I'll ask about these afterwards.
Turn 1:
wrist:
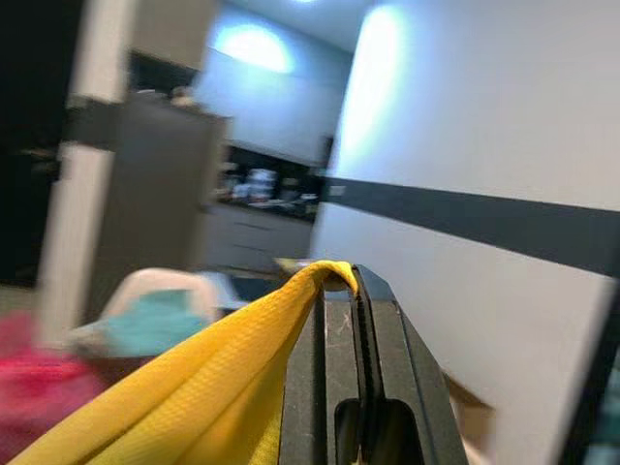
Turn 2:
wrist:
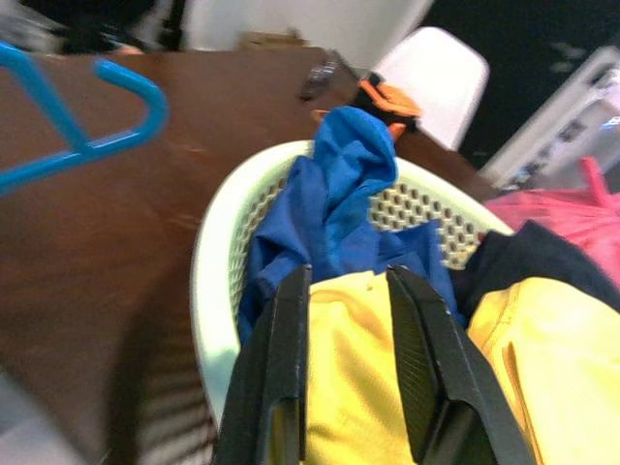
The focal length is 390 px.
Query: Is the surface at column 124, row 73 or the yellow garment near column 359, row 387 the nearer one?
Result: surface at column 124, row 73
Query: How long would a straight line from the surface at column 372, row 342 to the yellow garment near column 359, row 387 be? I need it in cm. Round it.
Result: 2
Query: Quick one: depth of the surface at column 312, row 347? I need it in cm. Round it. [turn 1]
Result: 8
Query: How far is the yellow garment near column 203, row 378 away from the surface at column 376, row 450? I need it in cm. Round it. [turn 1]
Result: 4
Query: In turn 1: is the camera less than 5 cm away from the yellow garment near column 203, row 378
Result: nope
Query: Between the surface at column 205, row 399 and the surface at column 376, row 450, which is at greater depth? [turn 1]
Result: surface at column 205, row 399
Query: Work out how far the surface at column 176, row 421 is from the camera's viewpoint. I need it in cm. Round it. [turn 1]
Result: 9
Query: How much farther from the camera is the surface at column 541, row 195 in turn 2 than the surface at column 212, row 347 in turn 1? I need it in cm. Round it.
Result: 31
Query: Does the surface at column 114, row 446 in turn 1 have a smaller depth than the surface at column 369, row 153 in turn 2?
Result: yep
